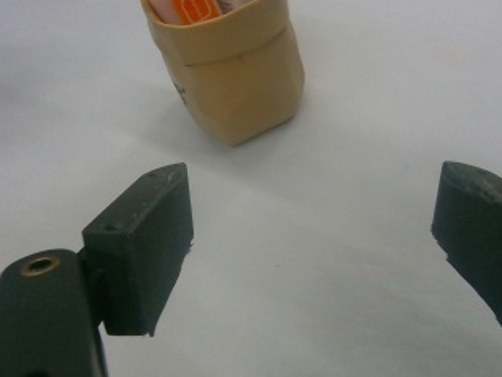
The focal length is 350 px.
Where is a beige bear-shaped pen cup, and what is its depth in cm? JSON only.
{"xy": [231, 56], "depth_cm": 15.4}
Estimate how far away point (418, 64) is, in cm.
22.0
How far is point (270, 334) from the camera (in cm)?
14.1
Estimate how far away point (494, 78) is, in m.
0.203
